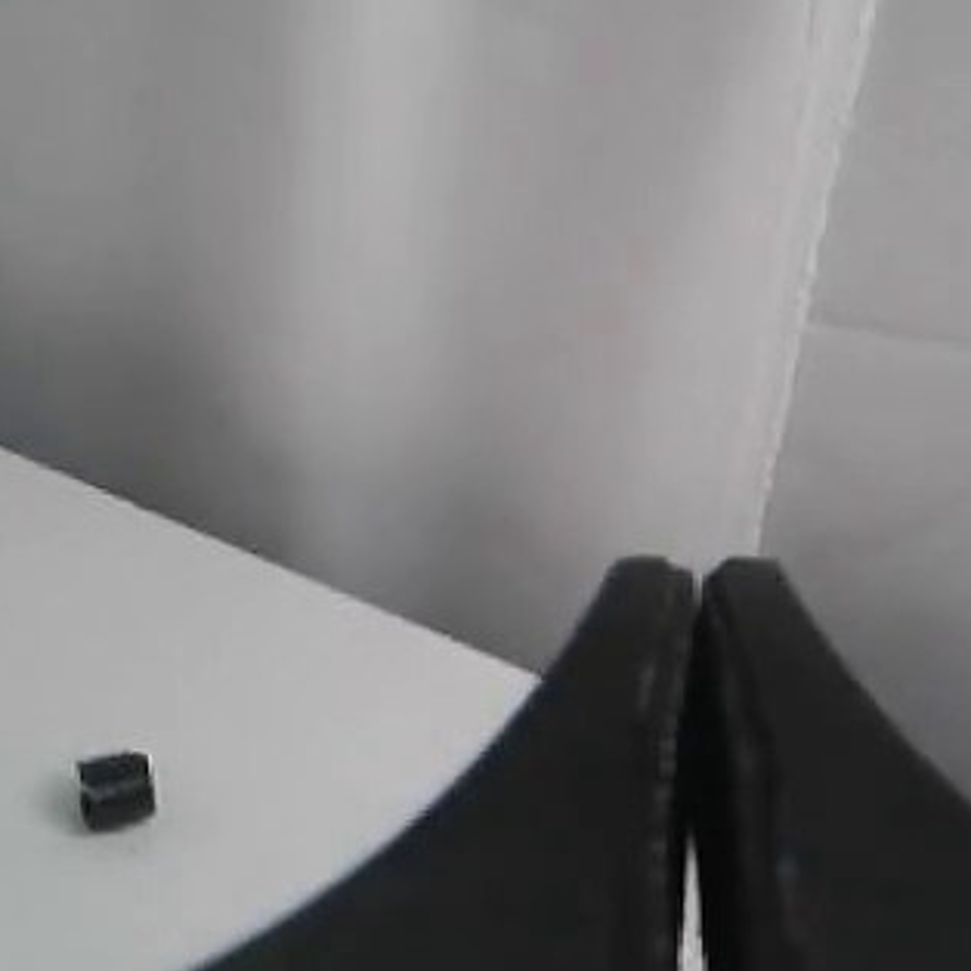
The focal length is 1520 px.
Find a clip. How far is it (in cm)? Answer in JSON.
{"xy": [112, 790], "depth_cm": 51.4}
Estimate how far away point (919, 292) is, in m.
0.610
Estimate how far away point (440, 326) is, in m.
0.715
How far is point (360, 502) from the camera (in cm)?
77.0
